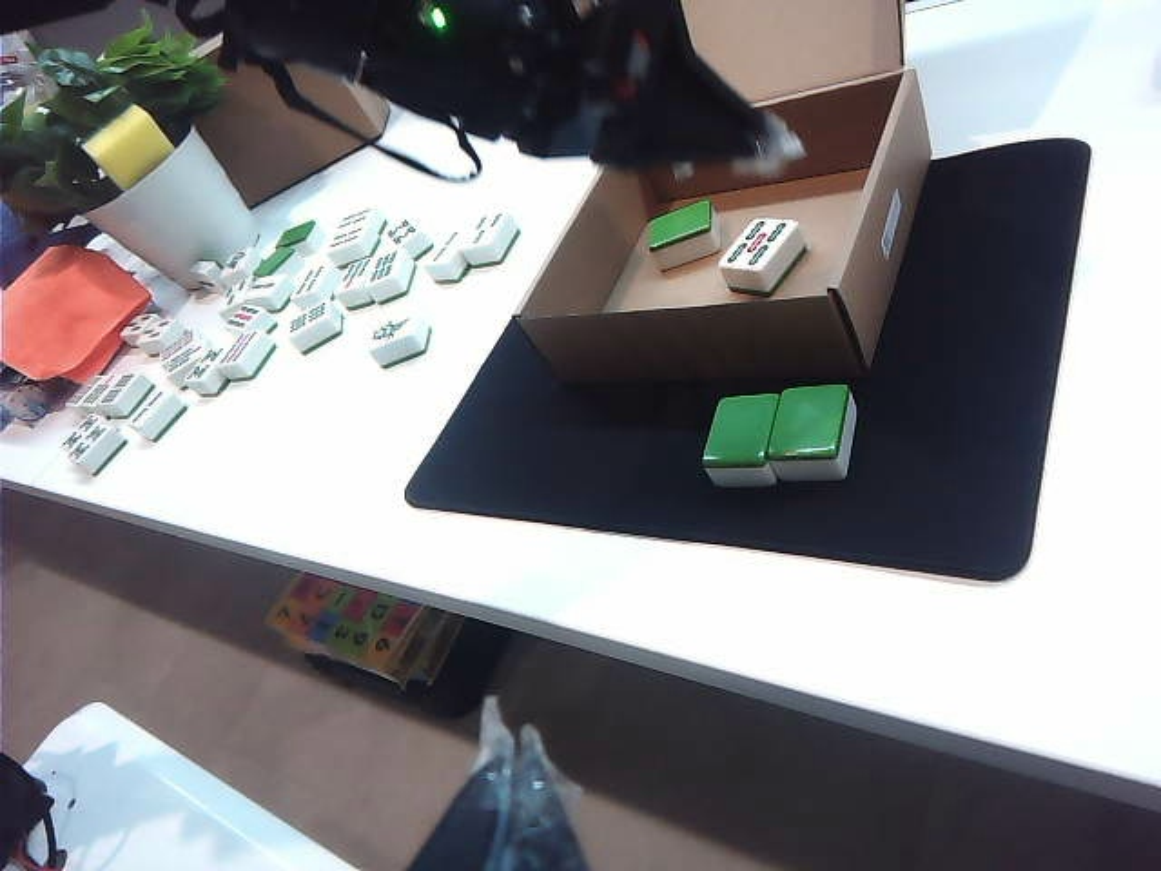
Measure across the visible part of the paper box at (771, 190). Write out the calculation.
True size ≈ 20.8 cm
Opposite edges: (590, 190), (920, 190)
Size in pixels = 920 − 590 = 330 px
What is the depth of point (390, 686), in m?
1.447
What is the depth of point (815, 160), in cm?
54.1
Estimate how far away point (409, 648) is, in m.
1.326
